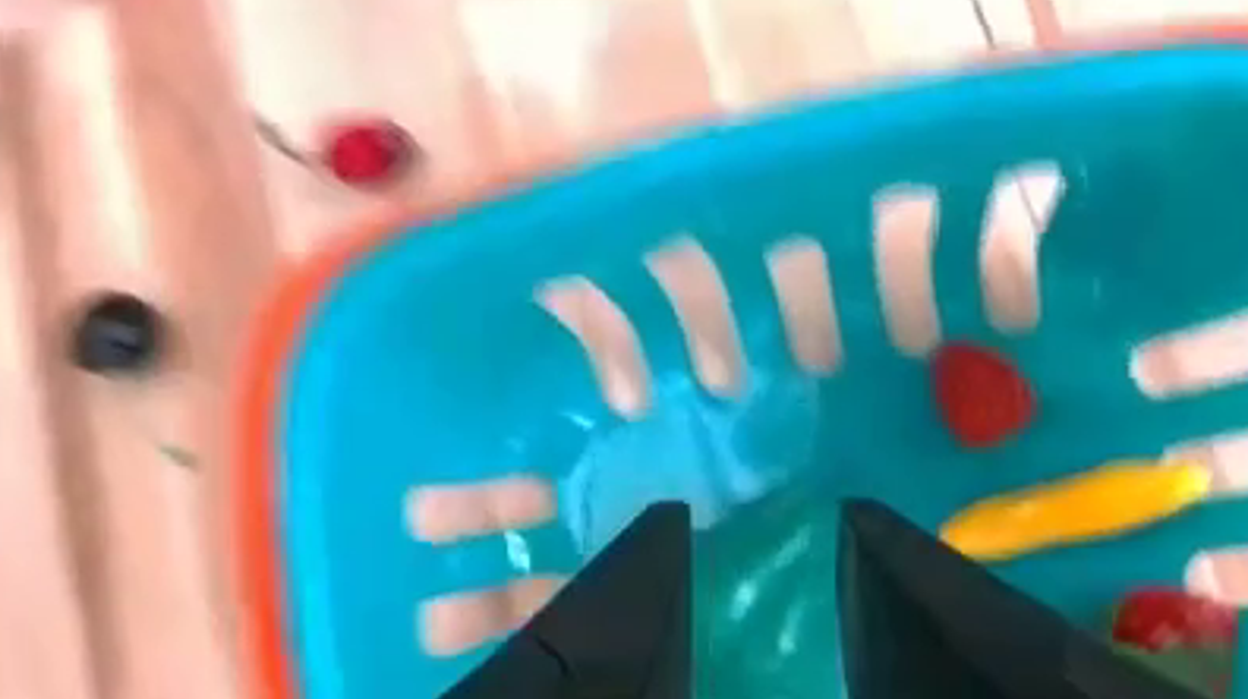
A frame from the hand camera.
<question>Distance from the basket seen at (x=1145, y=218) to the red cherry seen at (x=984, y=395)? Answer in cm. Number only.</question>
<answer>5.8</answer>
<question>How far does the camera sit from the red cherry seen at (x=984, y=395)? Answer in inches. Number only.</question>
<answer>10.1</answer>
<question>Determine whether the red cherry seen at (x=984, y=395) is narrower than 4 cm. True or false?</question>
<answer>True.</answer>
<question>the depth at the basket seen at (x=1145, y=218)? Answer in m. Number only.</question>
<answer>0.223</answer>
